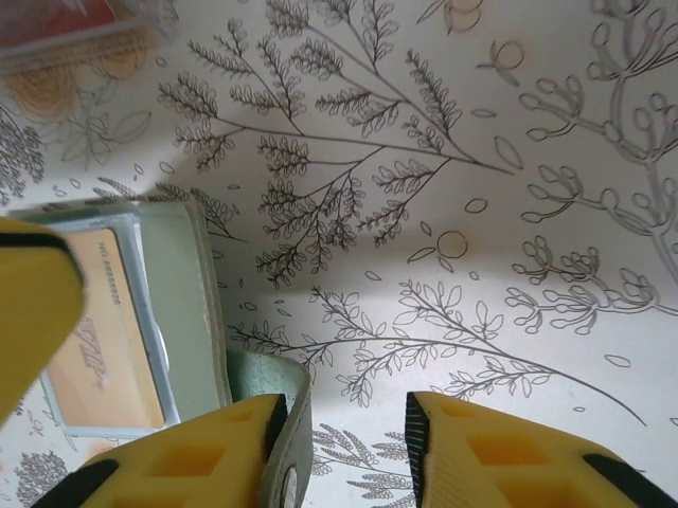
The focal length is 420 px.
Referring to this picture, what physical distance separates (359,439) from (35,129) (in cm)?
18.2

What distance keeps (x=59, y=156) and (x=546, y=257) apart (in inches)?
7.39

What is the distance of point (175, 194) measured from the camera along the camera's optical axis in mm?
156

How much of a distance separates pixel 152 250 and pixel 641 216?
154 millimetres

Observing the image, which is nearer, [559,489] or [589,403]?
[559,489]

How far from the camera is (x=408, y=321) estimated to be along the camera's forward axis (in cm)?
13.9

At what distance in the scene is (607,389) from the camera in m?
0.124

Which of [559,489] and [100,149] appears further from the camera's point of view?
[100,149]

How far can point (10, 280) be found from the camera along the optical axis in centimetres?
7.0

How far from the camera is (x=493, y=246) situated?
0.124 metres

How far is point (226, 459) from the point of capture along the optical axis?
63 millimetres

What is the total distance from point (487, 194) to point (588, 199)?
27mm

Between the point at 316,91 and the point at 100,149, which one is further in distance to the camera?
the point at 100,149

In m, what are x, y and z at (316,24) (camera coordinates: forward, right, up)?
(0.125, -0.008, 0.070)

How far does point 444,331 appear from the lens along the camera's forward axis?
0.445ft

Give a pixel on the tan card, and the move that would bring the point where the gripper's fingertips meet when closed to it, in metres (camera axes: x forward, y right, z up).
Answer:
(107,339), offset (0.073, -0.096, 0.001)

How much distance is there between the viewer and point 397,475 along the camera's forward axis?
0.507 feet

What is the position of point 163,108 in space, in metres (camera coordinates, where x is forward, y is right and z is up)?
(0.148, -0.065, 0.053)
